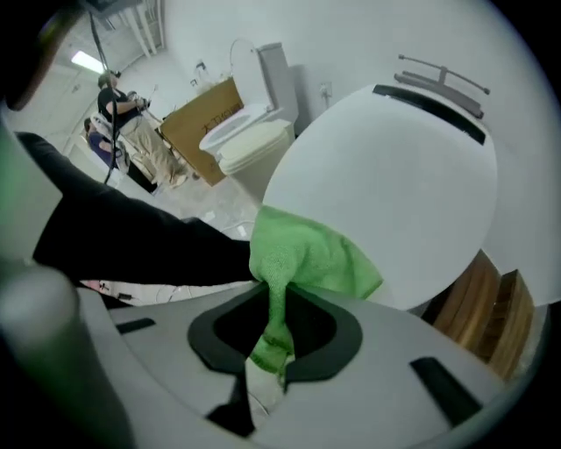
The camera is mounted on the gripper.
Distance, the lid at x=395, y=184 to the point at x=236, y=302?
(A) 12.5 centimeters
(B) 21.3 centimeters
(B)
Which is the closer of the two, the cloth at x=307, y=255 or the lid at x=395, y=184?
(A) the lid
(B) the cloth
(B)
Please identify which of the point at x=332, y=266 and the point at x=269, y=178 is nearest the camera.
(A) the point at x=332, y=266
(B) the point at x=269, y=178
(A)
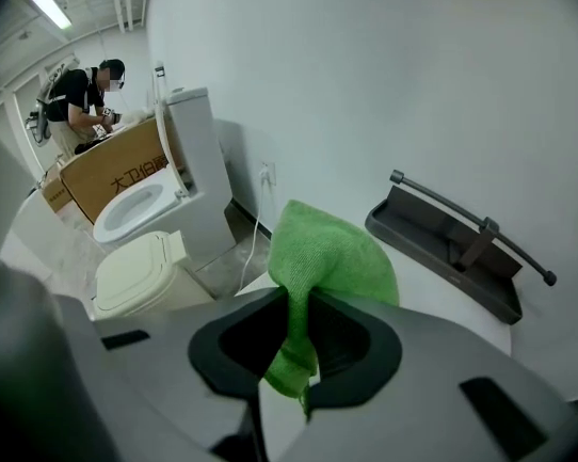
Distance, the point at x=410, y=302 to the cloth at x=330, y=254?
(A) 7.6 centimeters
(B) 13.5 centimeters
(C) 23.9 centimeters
(B)
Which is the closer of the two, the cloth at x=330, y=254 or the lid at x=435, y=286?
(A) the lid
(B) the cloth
(B)
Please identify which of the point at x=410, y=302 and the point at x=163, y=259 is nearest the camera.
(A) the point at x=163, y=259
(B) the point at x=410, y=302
(B)
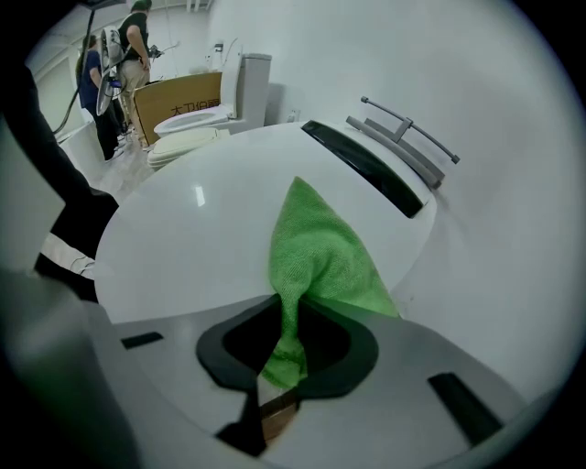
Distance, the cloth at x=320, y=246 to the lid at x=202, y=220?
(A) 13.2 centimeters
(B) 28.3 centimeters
(A)
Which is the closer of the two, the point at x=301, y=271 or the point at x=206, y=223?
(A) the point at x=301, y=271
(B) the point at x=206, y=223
(A)
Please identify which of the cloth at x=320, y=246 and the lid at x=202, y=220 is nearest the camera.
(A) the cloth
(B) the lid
(A)
